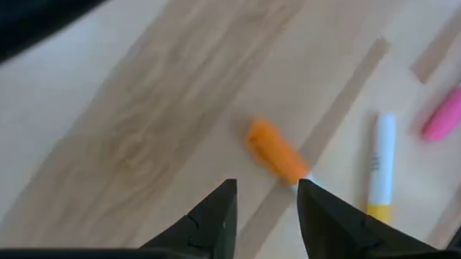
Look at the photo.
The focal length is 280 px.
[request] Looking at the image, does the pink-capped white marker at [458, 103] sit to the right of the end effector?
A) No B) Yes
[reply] B) Yes
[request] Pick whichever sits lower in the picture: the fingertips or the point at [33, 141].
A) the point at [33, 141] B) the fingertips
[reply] B) the fingertips
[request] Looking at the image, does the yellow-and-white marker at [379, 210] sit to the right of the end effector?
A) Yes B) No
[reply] A) Yes
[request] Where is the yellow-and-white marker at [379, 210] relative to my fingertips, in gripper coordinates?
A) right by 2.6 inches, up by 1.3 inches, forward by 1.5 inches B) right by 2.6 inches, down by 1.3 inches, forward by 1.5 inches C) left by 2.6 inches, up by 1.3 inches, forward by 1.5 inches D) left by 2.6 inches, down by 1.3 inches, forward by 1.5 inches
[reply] B) right by 2.6 inches, down by 1.3 inches, forward by 1.5 inches
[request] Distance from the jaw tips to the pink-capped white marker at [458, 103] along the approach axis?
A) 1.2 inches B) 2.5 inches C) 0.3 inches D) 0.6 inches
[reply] B) 2.5 inches
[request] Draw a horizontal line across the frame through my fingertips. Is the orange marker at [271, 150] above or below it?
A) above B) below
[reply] A) above
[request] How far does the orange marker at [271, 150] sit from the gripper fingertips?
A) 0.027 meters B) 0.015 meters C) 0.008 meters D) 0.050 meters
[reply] A) 0.027 meters
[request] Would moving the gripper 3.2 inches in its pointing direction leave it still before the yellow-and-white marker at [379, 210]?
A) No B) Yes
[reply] A) No
